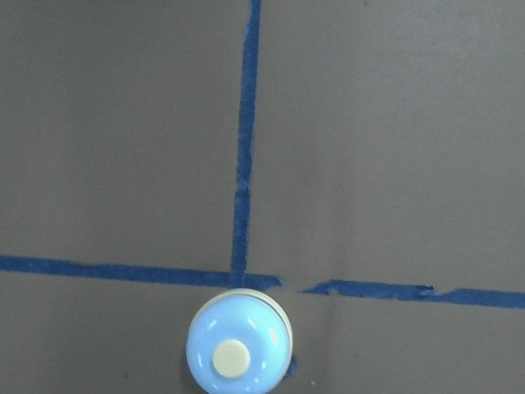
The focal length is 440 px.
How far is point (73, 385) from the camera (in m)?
0.282
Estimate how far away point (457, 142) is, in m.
0.286
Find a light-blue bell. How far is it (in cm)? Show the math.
Pixel: (239, 345)
Edge pixels: (186, 345), (291, 345)
Span in pixels = 291 - 186 = 105 px
Actual span: about 6.0 cm
Depth = focal length * actual span / span in pixels = 440 * 6.0 / 105 = 25.1 cm
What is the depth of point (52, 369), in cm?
28.3
